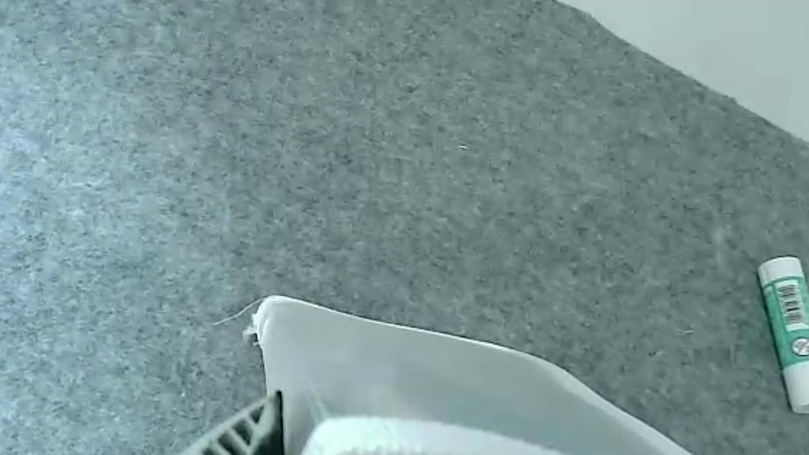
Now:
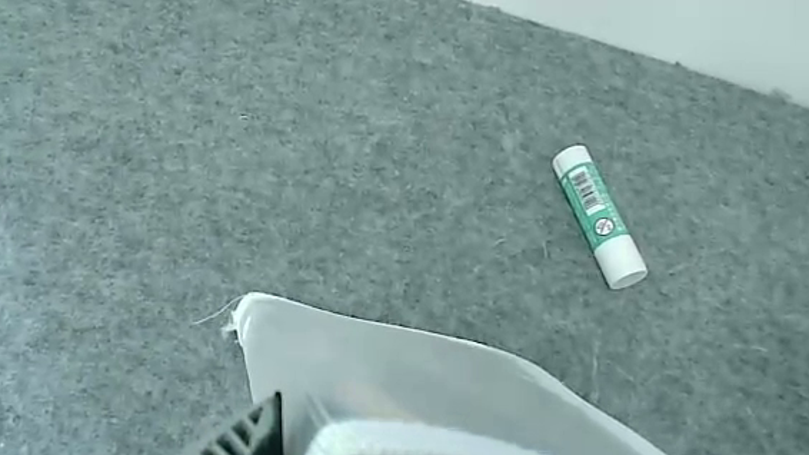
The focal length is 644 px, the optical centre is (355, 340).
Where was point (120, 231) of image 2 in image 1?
[330, 227]
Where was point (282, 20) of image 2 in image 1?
[519, 64]
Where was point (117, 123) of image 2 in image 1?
[349, 127]
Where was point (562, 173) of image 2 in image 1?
[768, 281]
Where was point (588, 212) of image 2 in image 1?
[788, 327]
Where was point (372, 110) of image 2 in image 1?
[587, 170]
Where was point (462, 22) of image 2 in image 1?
[695, 104]
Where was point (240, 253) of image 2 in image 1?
[432, 276]
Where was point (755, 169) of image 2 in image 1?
out of view
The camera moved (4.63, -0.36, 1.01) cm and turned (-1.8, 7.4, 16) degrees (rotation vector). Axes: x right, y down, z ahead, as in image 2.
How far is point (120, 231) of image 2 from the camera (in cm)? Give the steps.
Same point in image 1: (330, 227)
Lens distortion: small
Corrected for the turn = (330, 227) rotated by (1.8, -7.4, -16) degrees = (213, 227)
Parallax in x = 213 - 120 = 93 px
Pixels from centre = 213 - 355 = -142 px
Depth = (focal length · move right - pixels from centre · move ahead) / parallax = (644 · 4.63 - (-142) · 1.01) / 93 = (2981.72 - (-143.42)) / 93 = 3125.14 / 93 = 33.6 cm
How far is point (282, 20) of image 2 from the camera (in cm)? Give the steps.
Same point in image 1: (519, 64)
Lens distortion: small
Corrected for the turn = (519, 64) rotated by (1.8, -7.4, -16) degrees = (351, 22)
Parallax in x = 351 - 282 = 69 px
Pixels from centre = 351 - 355 = -4 px
Depth = (focal length · move right - pixels from centre · move ahead) / parallax = (644 · 4.63 - (-4) · 1.01) / 69 = (2981.72 - (-4.04)) / 69 = 2985.76 / 69 = 43.3 cm
